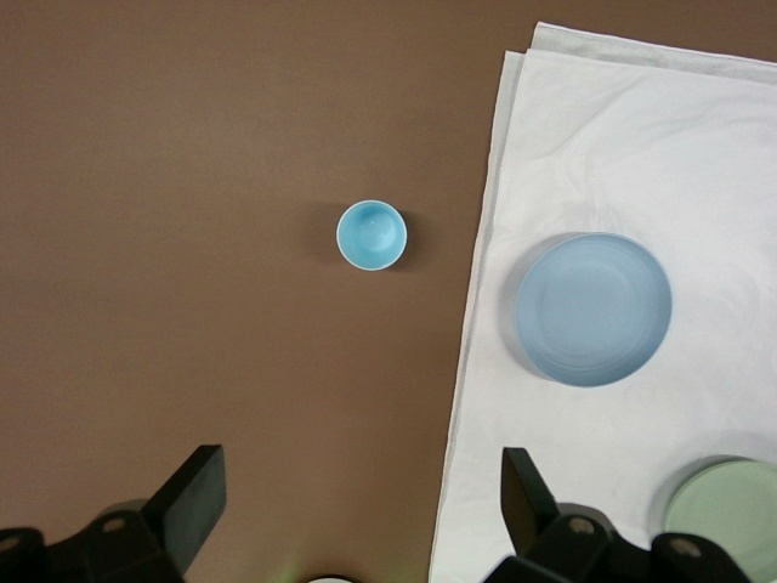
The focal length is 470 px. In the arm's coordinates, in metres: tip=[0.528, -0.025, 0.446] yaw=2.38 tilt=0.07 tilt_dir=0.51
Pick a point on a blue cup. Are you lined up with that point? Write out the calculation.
Blue cup: pixel (370, 230)
Going straight down, the gripper lands at: (391, 291)
Error right in the picture: about -0.024 m
Error up in the picture: about 0.078 m
Picture right, in the arm's axes = (cos(yaw), sin(yaw)) = (cos(2.38), sin(2.38)) = (-0.724, 0.690)
Picture up, in the arm's axes = (-sin(yaw), cos(yaw)) = (-0.690, -0.724)
Move = error right * picture right + error up * picture up = -0.024 * (-0.724, 0.690) + 0.078 * (-0.690, -0.724) = (-0.036, -0.073) m
New position = tip + move = (0.528, -0.025) + (-0.036, -0.073) = (0.492, -0.098) m
Distance to move = sqrt((-0.036)^2 + (-0.073)^2) = 0.081 m
Lined up (within 0.02 m)? 0.081 >= 0.02, so no
